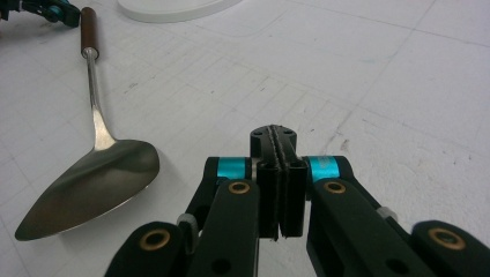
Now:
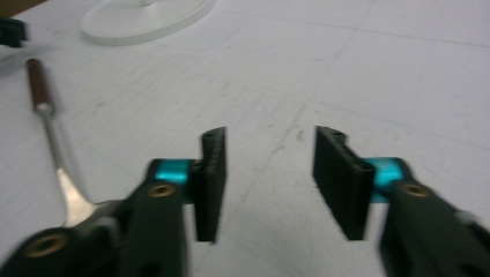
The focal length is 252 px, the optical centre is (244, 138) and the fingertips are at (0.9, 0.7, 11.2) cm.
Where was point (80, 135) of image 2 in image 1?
[111, 116]
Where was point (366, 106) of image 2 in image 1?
[422, 121]
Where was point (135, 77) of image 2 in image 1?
[170, 59]
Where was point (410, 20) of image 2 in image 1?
[480, 24]
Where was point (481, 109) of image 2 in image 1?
out of view
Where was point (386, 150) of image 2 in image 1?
[443, 174]
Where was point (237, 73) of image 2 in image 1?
[278, 66]
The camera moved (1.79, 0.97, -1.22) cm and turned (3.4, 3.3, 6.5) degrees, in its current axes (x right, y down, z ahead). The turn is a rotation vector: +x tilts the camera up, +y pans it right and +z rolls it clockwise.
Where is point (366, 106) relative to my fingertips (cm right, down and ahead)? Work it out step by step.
Same point in image 1: (422, 121)
Lens distortion: small
Corrected for the turn = (422, 121) rotated by (-3.4, -3.3, -6.5) degrees = (398, 118)
Disparity in x = 398 - 366 = 32 px
Pixels from centre = 398 - 244 = 154 px
Depth = (focal length · move right - pixels from centre · move ahead) / disparity = (252 · 1.79 - 154 · (-1.22)) / 32 = (451.08 - (-187.88)) / 32 = 638.96 / 32 = 20.0 cm
Right of the camera = (x - centre x) · depth / focal length = (366 - 244) · 20.0 / 252 = 9.7 cm
Down from the camera = (y - centre y) · depth / focal length = (106 - 138) · 20.0 / 252 = -2.5 cm
From the fingertips = (right, down, depth) - fingertips = (9.7, -2.5, 20.0) - (0.9, 0.7, 11.2) = (8.8, -3.2, 8.8) cm
Would closing now pinch that exact spot? no
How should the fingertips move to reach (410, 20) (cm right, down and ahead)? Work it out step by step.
Same point in image 1: (480, 24)
Lens distortion: small
Corrected for the turn = (480, 24) rotated by (-3.4, -3.3, -6.5) degrees = (436, 23)
Disparity in x = 436 - 410 = 26 px
Pixels from centre = 436 - 244 = 192 px
Depth = (focal length · move right - pixels from centre · move ahead) / disparity = (252 · 1.79 - 192 · (-1.22)) / 26 = (451.08 - (-234.24)) / 26 = 685.32 / 26 = 26.4 cm
Right of the camera ≈ 17.6 cm
Down from the camera ≈ -12.5 cm
From the fingertips = (right, down, depth) - fingertips = (17.6, -12.5, 26.4) - (0.9, 0.7, 11.2) = (16.7, -13.2, 15.2) cm
Would closing now pinch that exact spot? no
